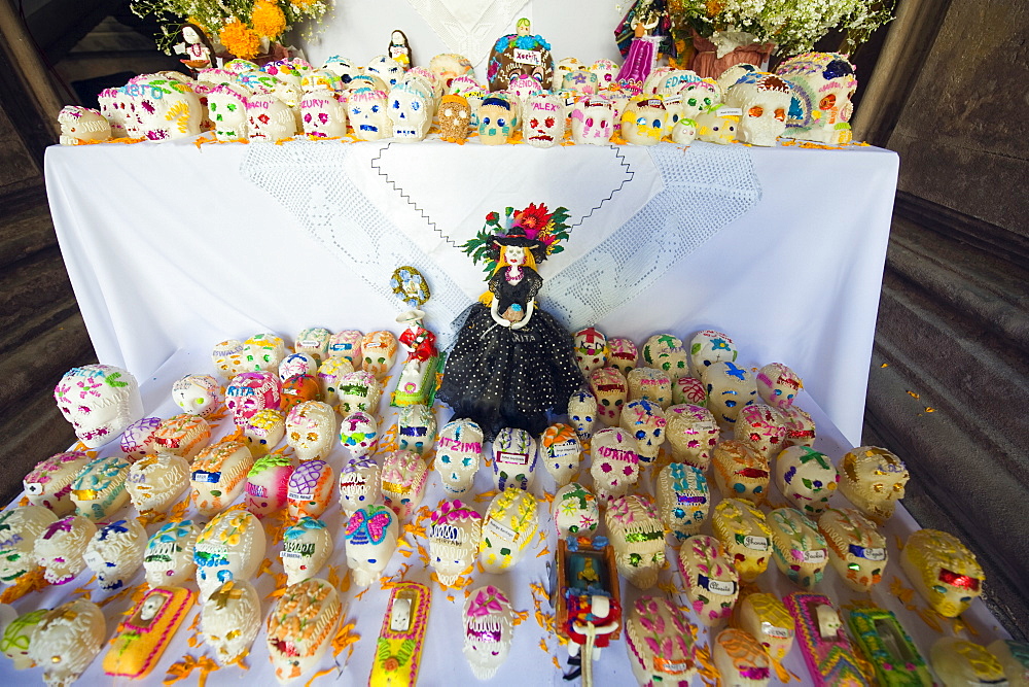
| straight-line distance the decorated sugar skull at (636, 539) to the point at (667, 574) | 2.6 inches |
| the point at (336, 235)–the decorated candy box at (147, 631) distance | 21.3 inches |
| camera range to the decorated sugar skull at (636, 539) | 22.6 inches |
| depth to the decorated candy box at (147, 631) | 20.6 inches |
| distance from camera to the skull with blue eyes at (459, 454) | 26.4 inches |
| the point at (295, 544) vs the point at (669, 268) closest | the point at (295, 544) |
